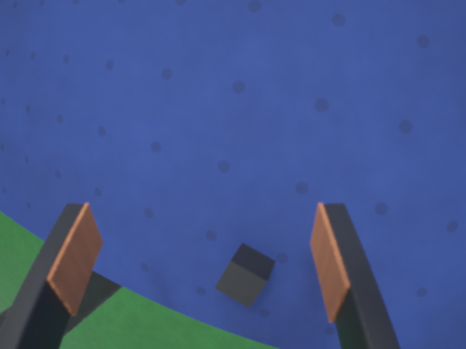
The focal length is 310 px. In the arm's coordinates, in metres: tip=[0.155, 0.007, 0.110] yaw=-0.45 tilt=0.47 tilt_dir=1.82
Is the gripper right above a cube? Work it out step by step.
Cube: at (246, 275)
Where the gripper would land: (243, 186)
Gap right in the picture ≈ 0.005 m
Gap up in the picture ≈ -0.032 m
Picture right, in the arm's axes = (cos(yaw), sin(yaw)) = (cos(-0.45), sin(-0.45)) = (0.900, -0.435)
Picture up, in the arm's axes = (-sin(yaw), cos(yaw)) = (0.435, 0.900)
Move = gap right × picture right + gap up × picture up = 0.005 × (0.900, -0.435) + (-0.032) × (0.435, 0.900) = (-0.009, -0.031) m
Target = tip + move = (0.155, 0.007) + (-0.009, -0.031) = (0.146, -0.024) m
Distance to move = √((-0.009)² + (-0.031)²) = 0.032 m
Lined up (within 0.02 m)? 0.032 ≥ 0.02, so no
